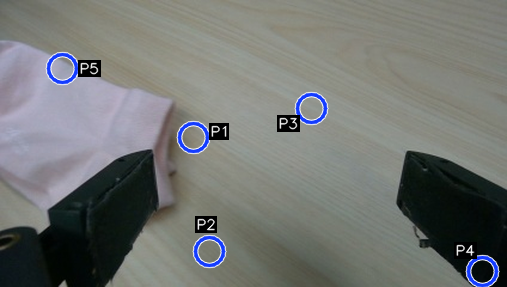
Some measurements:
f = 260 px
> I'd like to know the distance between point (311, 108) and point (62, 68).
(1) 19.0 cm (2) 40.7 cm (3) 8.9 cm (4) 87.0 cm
1
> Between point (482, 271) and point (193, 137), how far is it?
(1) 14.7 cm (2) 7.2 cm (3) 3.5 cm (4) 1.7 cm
1
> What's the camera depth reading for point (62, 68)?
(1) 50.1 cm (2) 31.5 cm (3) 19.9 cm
3
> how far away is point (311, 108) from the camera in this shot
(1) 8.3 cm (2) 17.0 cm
2
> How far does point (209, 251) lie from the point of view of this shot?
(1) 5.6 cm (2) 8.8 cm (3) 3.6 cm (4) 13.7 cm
4
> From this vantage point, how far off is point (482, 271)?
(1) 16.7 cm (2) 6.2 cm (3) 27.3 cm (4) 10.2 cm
2
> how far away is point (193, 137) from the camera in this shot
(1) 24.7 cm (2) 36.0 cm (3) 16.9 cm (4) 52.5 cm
3
